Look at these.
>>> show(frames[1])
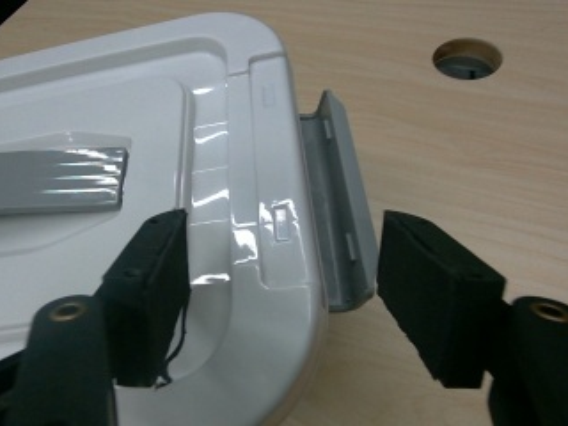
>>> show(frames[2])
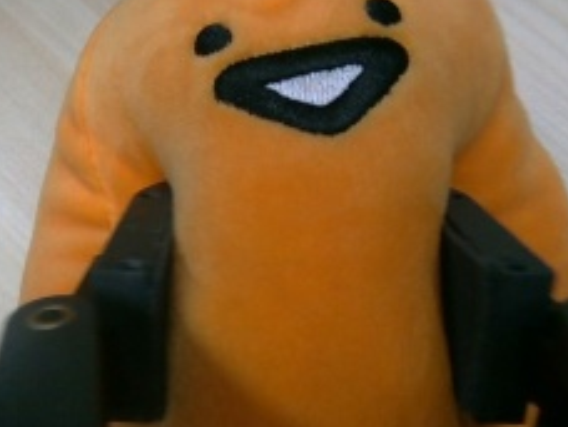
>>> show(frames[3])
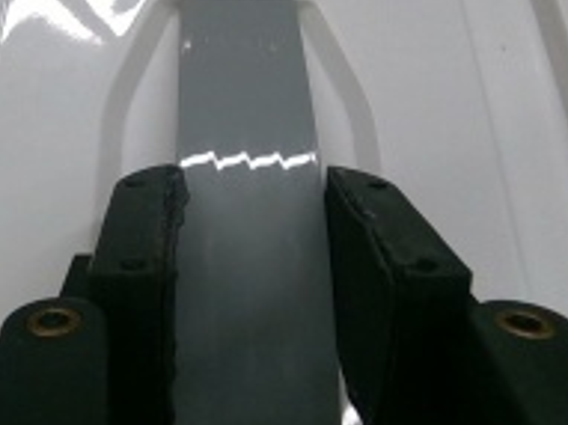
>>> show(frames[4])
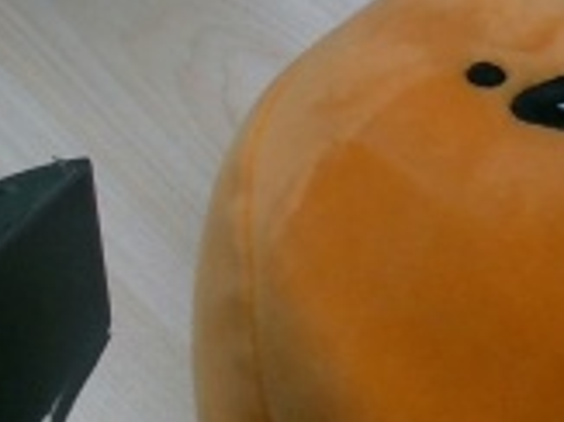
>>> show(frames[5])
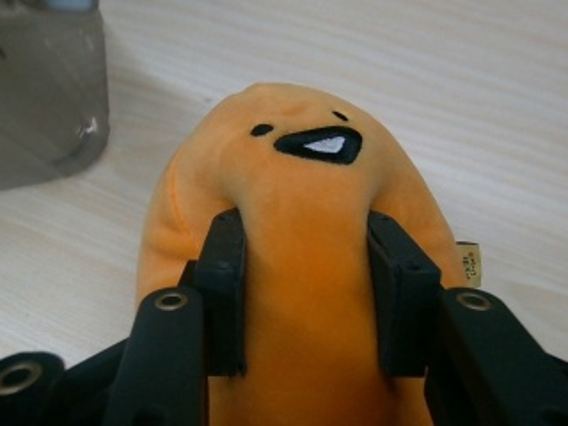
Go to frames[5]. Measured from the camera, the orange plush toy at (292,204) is 0.09 meters away.
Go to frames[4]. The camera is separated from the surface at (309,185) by 0.10 meters.
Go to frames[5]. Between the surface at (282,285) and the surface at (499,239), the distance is 0.18 meters.
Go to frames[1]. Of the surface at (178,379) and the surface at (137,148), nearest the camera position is the surface at (178,379).
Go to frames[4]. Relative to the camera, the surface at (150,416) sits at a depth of 0.21 meters.
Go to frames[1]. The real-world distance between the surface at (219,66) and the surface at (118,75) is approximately 0.05 meters.
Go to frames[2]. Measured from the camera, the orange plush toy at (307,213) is 0.08 meters away.
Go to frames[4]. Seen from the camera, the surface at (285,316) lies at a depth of 0.10 meters.
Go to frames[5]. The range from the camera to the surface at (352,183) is 0.10 meters.
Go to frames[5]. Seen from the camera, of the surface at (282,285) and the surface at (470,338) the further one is the surface at (282,285).
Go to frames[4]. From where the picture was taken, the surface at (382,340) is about 0.09 meters away.
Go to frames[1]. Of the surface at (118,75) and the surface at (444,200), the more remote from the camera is the surface at (444,200).
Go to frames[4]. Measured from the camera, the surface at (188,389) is 0.21 meters away.
